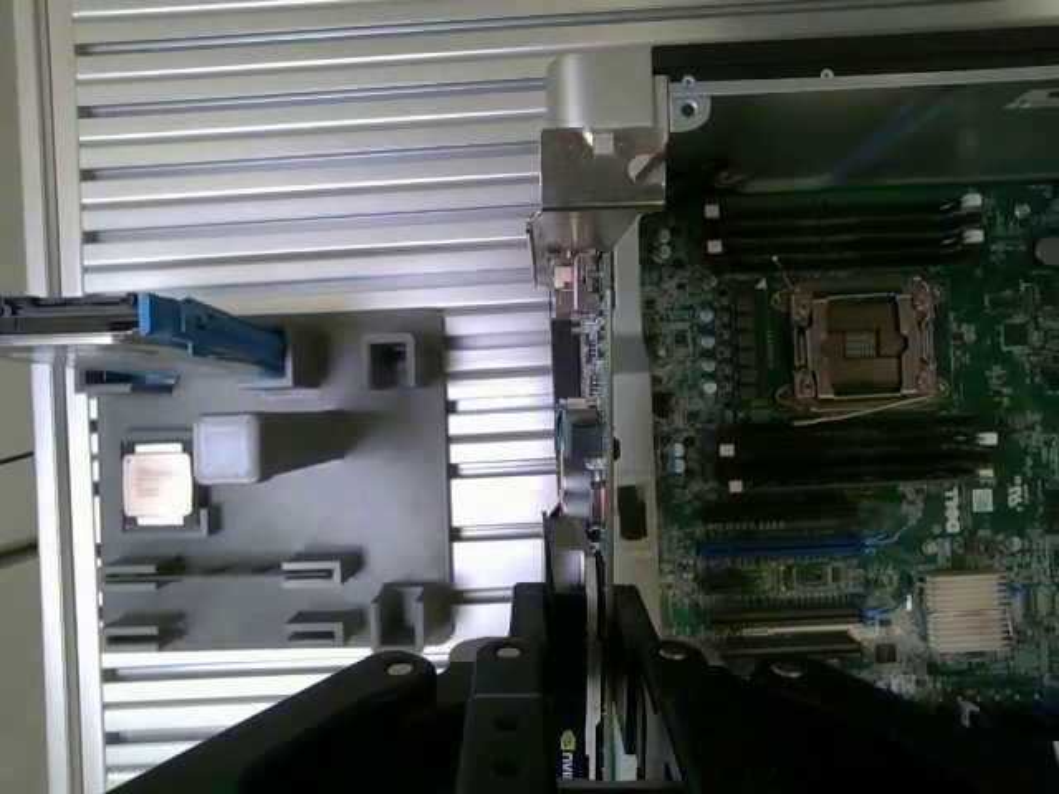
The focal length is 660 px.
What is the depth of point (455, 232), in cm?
40.5
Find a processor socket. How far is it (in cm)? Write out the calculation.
Pixel: (866, 339)
Opposite edges: (793, 348), (934, 340)
Span in the image = √((934 - 793)² + (348 - 340)²) = 141 px
Actual span ≈ 8.2 cm
Depth = focal length × actual span / span in the image = 660 × 8.2 / 141 = 38.4 cm
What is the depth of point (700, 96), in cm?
23.6
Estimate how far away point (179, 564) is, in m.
0.399
